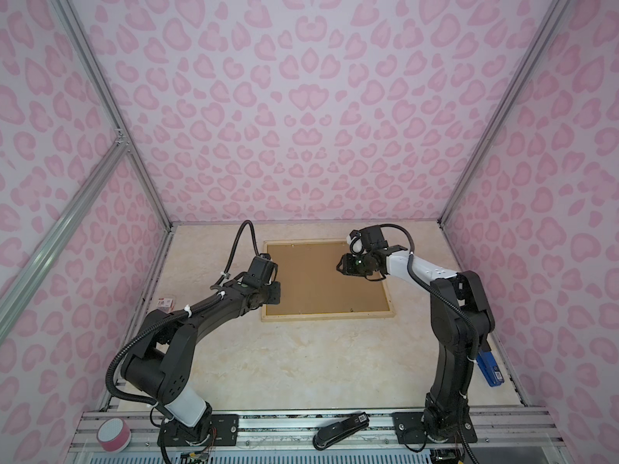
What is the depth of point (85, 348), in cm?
79.5
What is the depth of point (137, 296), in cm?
105.4
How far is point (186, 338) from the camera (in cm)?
45.8
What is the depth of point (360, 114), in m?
0.93
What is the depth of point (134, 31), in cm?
75.2
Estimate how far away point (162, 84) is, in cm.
84.6
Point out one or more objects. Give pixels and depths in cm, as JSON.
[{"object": "black stapler", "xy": [327, 435], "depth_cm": 68.9}, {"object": "pink white tape roll", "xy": [114, 435], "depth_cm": 69.3}, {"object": "aluminium mounting rail", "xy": [104, 435], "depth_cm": 69.4}]
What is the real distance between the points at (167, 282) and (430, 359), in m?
0.91
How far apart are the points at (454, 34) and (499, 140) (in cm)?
36.9
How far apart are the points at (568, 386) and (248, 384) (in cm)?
82.9
